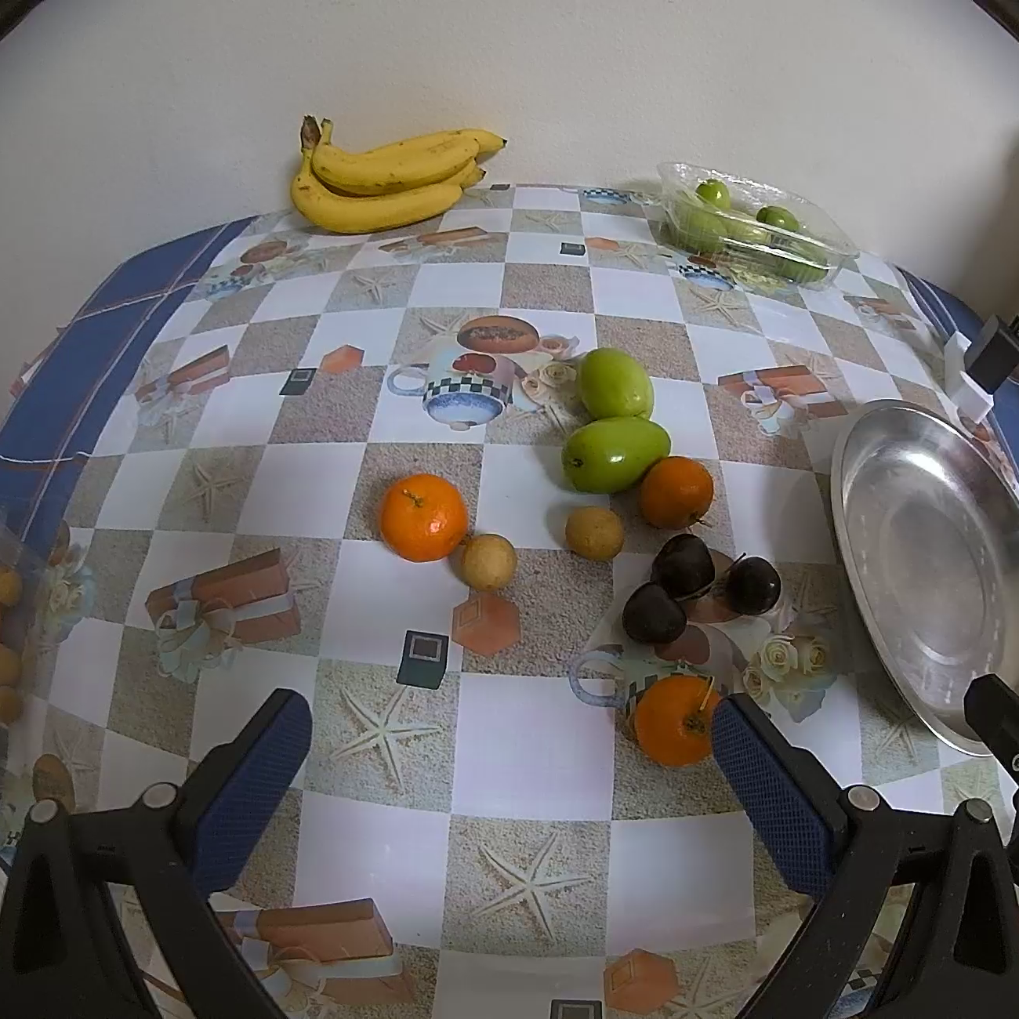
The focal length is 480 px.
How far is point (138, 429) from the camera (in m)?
0.277
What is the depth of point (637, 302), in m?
0.314
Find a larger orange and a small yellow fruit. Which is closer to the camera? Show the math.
Larger orange: pixel (675, 712), depth ≈ 16.6 cm
Small yellow fruit: pixel (596, 532), depth ≈ 21.1 cm
Depths: 16.6 < 21.1
Answer: larger orange
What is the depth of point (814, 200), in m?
0.366
